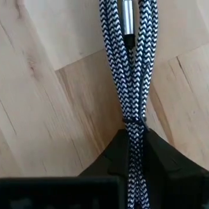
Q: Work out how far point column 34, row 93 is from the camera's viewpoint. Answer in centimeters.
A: 9.8 cm
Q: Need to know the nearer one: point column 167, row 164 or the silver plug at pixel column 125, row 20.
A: Point column 167, row 164
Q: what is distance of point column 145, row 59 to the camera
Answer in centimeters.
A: 8.6 cm
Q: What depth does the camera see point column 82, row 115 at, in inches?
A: 3.9 in
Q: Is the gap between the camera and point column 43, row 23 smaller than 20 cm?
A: Yes
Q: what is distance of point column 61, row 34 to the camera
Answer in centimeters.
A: 9.3 cm
